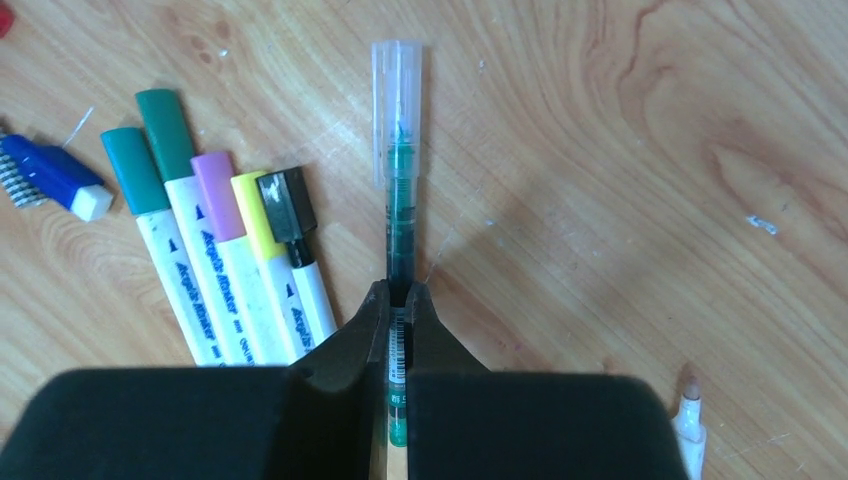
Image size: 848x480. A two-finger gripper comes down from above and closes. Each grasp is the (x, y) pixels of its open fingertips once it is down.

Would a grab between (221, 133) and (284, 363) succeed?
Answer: Yes

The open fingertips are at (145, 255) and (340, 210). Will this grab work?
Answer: Yes

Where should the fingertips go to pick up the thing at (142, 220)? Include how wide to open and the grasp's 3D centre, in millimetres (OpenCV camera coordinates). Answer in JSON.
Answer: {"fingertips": [[138, 248], [343, 201]], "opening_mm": 89, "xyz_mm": [-68, -4, 157]}

